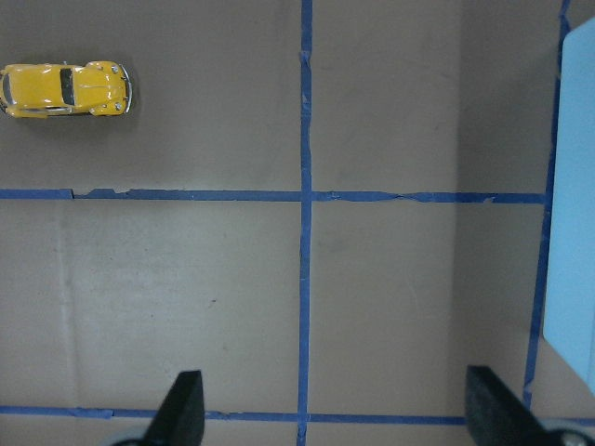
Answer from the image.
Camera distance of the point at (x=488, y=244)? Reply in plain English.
Looking through the camera, the point at (x=488, y=244) is about 17 inches away.
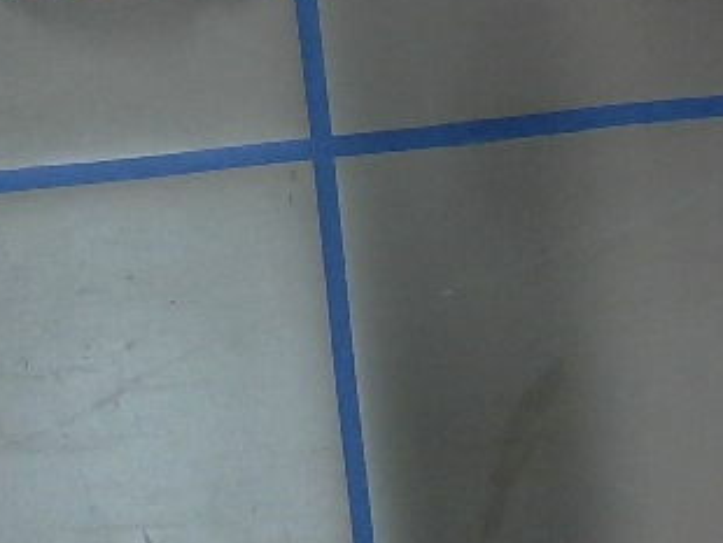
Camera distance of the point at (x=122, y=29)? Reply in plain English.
Looking through the camera, the point at (x=122, y=29) is about 20 inches away.
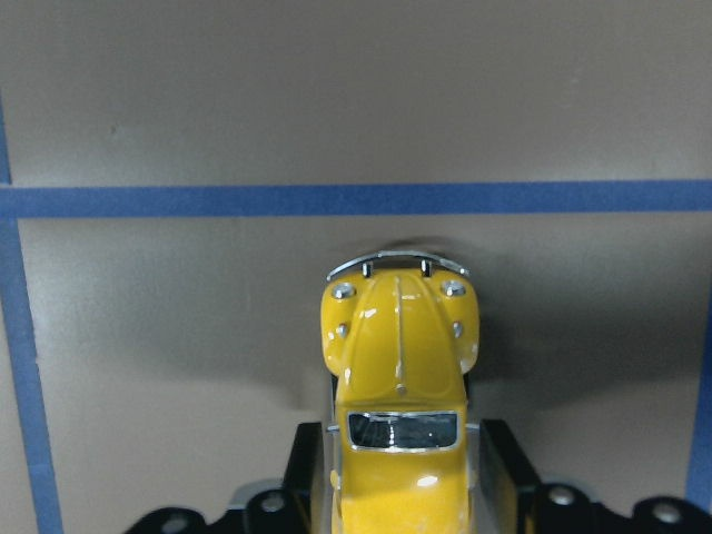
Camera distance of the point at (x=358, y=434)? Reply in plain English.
Looking through the camera, the point at (x=358, y=434) is about 5 inches away.
